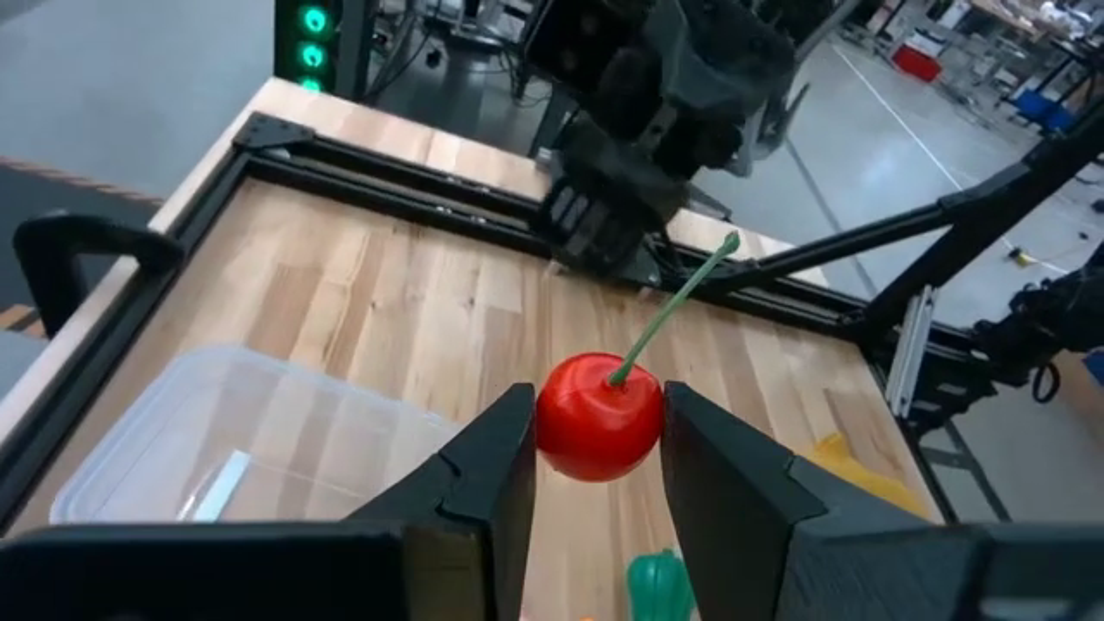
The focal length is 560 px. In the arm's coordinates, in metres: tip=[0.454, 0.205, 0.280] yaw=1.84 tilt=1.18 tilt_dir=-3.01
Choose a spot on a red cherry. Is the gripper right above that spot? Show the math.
Red cherry: at (599, 414)
Spot straight below the gripper: (607, 412)
Error right in the image ≈ -0.006 m
Error up in the image ≈ -0.009 m
Image right, in the arm's axes = (cos(yaw), sin(yaw)) = (cos(1.84), sin(1.84)) = (-0.266, 0.964)
Image up, in the arm's axes = (-sin(yaw), cos(yaw)) = (-0.964, -0.266)
Move = error right · image right + error up · image up = -0.006 · (-0.266, 0.964) + (-0.009) · (-0.964, -0.266) = (0.010, -0.003) m
Goal = tip + move = (0.454, 0.205) + (0.010, -0.003) = (0.464, 0.202) m
Distance to move = √(0.010² + (-0.003)²) = 0.010 m
Lined up (within 0.02 m)? 0.010 < 0.02, so yes
